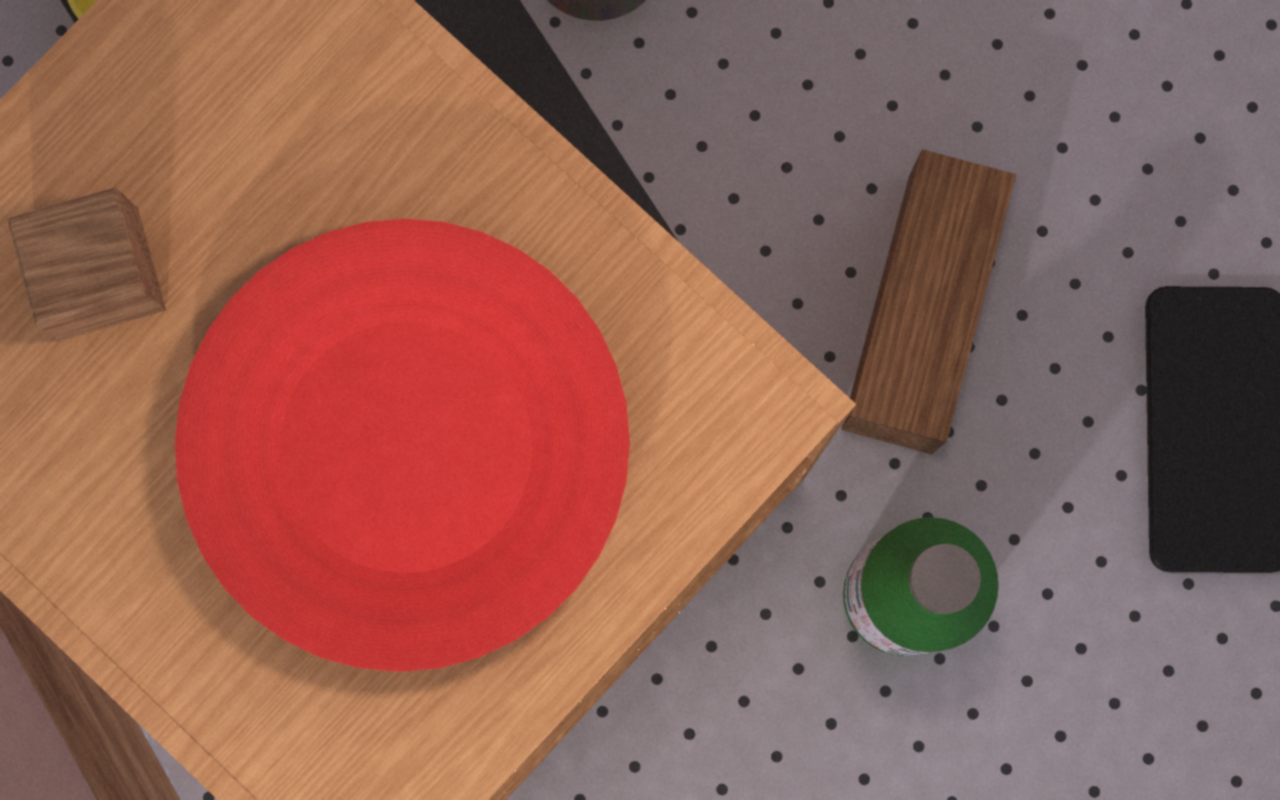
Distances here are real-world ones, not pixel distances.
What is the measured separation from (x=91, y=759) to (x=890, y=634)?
1179mm

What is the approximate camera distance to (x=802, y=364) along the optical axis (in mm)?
913

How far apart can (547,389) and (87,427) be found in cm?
17.5

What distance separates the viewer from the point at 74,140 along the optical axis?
0.926m

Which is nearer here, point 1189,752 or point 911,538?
point 911,538

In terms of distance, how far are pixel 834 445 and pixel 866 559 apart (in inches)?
5.01

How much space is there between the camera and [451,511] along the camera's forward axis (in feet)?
2.964

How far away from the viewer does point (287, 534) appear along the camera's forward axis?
2.950 feet

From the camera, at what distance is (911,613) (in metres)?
1.074

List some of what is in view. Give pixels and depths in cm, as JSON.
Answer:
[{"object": "bottle", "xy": [921, 588], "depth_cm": 104.5}, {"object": "block", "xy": [929, 302], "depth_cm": 117.9}]

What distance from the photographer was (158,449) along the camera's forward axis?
2.989 ft

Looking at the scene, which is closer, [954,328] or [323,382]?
[323,382]

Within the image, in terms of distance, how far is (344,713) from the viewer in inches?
35.38

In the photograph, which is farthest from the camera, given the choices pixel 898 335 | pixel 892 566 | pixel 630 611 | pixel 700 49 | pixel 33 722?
pixel 33 722

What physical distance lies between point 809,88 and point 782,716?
325 millimetres

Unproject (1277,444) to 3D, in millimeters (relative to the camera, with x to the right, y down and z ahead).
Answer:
(324, 23, 1225)

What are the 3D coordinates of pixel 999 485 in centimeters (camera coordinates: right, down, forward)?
(18.4, 4.4, 123.2)

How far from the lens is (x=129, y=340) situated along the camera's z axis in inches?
36.07
